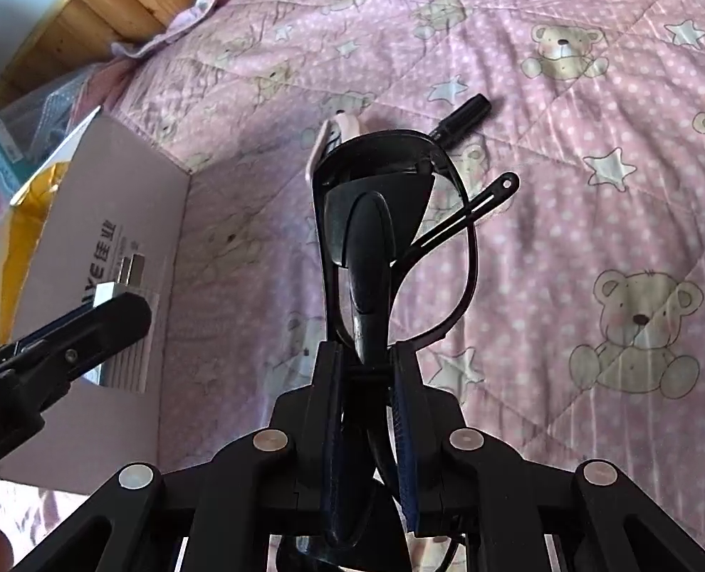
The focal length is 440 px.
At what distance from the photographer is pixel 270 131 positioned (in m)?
0.364

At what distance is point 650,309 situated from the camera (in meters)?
0.163

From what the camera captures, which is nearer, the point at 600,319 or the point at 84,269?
the point at 600,319

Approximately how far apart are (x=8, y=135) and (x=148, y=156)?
589 mm

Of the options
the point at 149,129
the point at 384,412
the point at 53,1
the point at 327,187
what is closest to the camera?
the point at 384,412

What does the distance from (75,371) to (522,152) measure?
0.241 meters

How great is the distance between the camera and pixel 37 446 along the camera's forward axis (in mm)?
205

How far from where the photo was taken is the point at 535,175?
21.9 centimetres

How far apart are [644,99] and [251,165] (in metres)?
0.305

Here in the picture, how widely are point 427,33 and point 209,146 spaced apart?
242mm

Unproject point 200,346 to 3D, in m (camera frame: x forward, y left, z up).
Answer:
(0.306, 0.111, -0.045)

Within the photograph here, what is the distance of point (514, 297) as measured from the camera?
20.2 cm

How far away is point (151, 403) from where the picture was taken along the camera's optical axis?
30.0 cm

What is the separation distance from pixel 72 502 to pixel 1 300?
0.770ft

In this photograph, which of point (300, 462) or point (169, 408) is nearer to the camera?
point (300, 462)

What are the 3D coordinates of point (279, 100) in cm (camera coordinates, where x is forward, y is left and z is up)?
(37.7, 6.9, 17.0)

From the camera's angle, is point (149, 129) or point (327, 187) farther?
point (149, 129)

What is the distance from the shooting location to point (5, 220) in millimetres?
398

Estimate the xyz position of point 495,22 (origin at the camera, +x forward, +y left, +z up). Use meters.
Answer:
(0.276, -0.109, 0.197)

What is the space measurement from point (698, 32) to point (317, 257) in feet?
0.988

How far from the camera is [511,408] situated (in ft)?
0.601

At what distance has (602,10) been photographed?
8.94 inches

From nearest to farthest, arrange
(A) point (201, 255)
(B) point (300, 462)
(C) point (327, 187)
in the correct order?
(B) point (300, 462) < (C) point (327, 187) < (A) point (201, 255)
